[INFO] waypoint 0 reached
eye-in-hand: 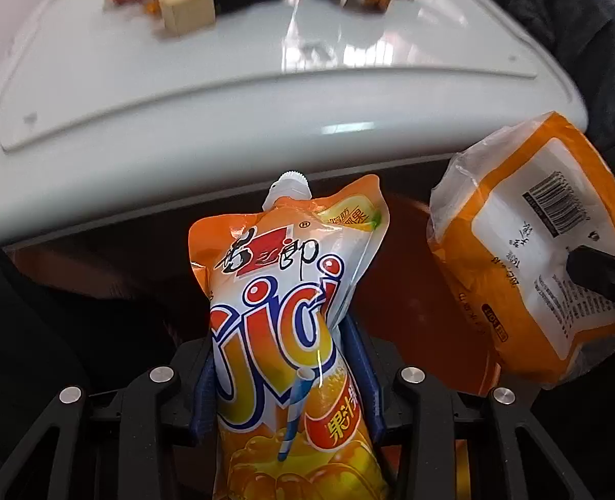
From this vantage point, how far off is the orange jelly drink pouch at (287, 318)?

Roughly 8.2 centimeters

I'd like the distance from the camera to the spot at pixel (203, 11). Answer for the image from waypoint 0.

Roughly 18.4 centimeters

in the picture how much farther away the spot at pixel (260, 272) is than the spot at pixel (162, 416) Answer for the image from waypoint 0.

Roughly 3.1 centimeters

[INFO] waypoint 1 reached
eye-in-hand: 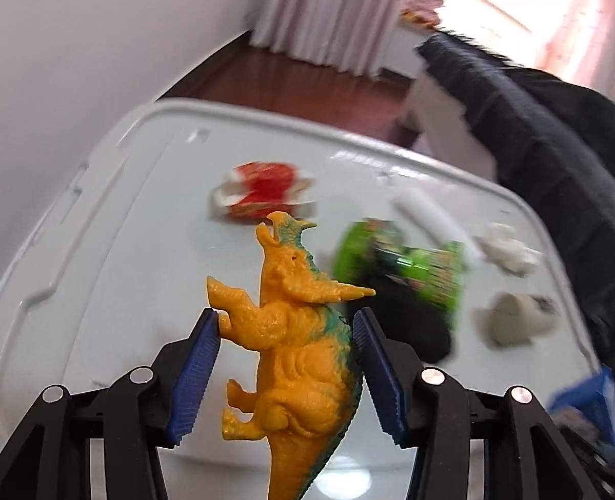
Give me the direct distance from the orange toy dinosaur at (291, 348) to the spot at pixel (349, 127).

Roughly 132.4 centimeters

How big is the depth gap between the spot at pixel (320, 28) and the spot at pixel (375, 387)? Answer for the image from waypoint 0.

Roughly 13.3 centimeters

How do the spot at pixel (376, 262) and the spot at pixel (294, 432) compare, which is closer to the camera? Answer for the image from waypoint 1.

The spot at pixel (294, 432)

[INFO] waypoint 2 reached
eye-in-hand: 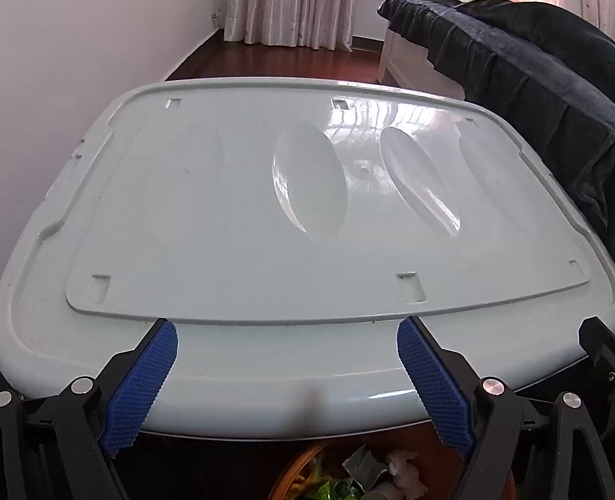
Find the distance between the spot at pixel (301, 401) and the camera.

Roughly 15.9 centimeters

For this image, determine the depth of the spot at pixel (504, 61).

Roughly 45.6 centimeters

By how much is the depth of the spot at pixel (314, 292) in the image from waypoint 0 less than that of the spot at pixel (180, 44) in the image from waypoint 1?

77.1 centimeters

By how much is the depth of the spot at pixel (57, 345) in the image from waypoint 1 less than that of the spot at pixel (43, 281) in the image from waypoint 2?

2.8 centimeters

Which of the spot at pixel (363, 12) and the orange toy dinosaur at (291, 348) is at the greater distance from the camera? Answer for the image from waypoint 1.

The spot at pixel (363, 12)

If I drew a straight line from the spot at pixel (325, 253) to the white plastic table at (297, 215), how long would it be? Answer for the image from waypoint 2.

Roughly 4.3 centimeters

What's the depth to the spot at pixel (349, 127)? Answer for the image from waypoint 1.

Roughly 128.4 centimeters

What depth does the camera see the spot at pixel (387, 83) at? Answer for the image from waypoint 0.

Roughly 18.8 centimeters

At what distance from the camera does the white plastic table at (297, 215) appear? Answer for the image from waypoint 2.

Roughly 25.6 centimeters

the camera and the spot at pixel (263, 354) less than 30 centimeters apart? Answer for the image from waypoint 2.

Yes

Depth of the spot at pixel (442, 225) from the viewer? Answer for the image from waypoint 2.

Roughly 27.0 centimeters

